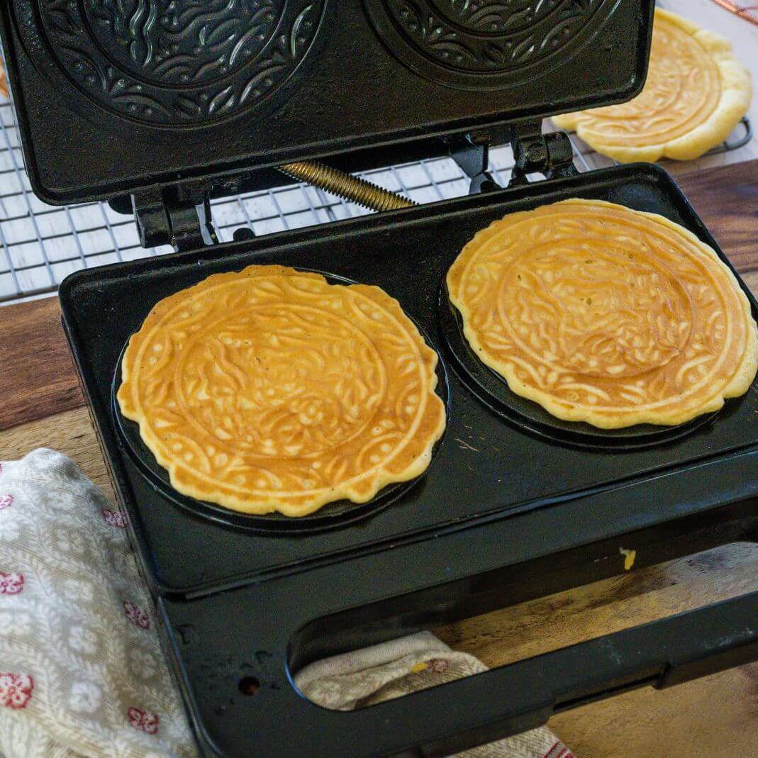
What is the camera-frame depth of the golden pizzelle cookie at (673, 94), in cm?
96.9
